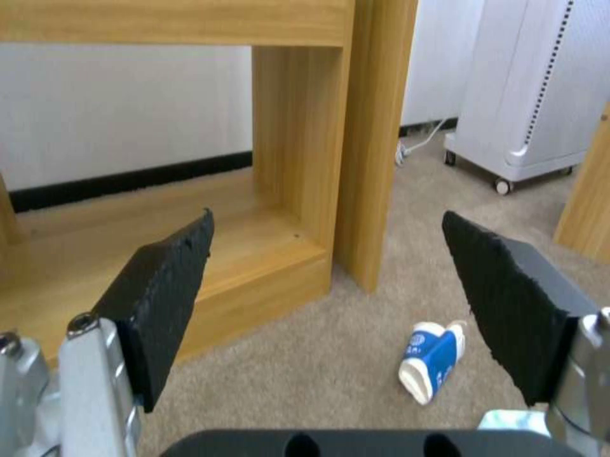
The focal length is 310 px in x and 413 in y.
What's the minimum gripper opening that fits around the blue-white cup at <433, 361>? Give it in meters. Just the number.
=> 0.087
